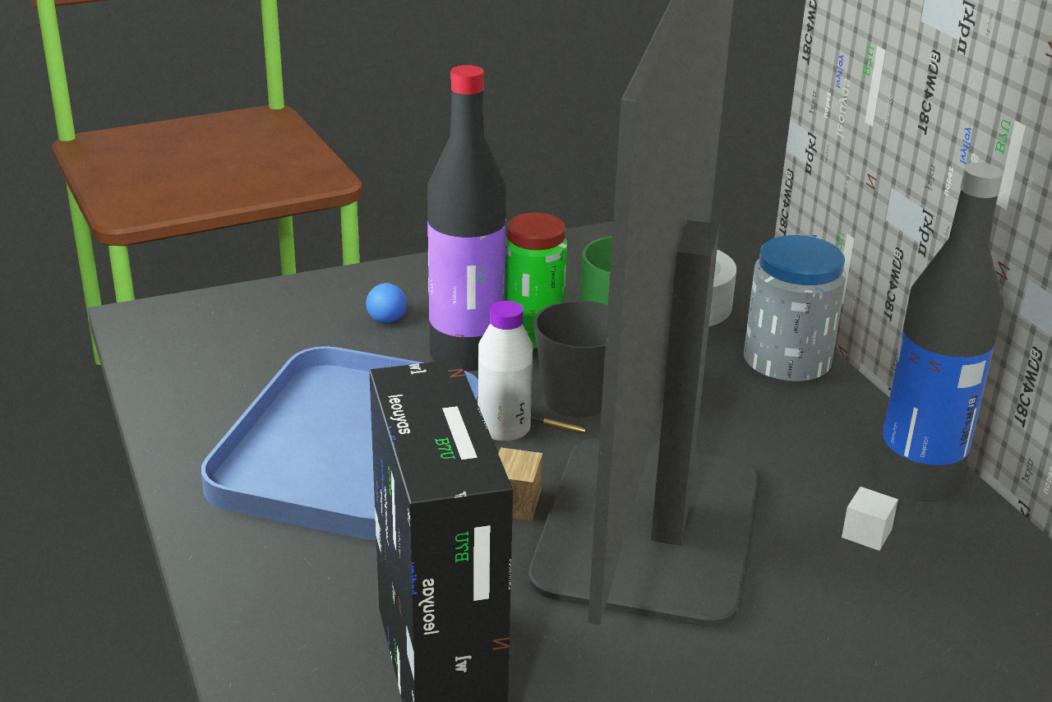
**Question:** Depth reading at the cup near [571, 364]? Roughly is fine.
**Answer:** As far as I can tell, the cup near [571, 364] is 1.3m from the camera.

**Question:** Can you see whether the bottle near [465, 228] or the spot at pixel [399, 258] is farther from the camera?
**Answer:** Between the bottle near [465, 228] and the spot at pixel [399, 258], the one lying at greater depth is the spot at pixel [399, 258].

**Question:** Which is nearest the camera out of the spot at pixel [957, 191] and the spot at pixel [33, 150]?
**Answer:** For the spot at pixel [957, 191] versus the spot at pixel [33, 150], closer to the camera is the spot at pixel [957, 191].

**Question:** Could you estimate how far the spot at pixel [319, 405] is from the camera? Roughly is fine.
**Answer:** Relative to the camera, the spot at pixel [319, 405] sits at a depth of 1.3m.

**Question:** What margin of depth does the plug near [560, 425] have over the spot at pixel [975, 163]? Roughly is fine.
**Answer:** Seen from the camera, the plug near [560, 425] lies further off than the spot at pixel [975, 163] by about 0.2m.

